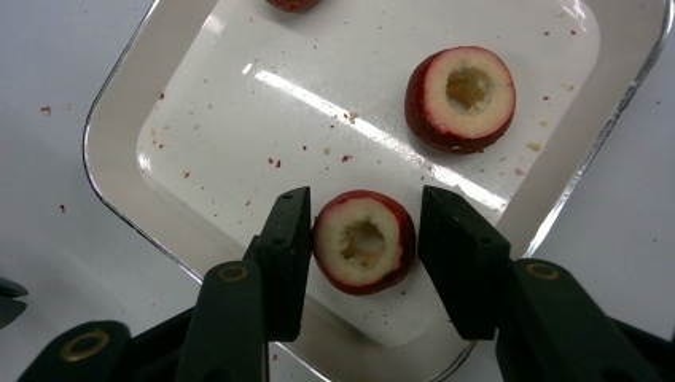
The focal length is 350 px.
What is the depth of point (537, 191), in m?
0.099
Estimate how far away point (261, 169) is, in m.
0.127
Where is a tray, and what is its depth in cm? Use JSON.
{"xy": [247, 110], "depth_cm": 13.1}
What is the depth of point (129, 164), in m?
0.137
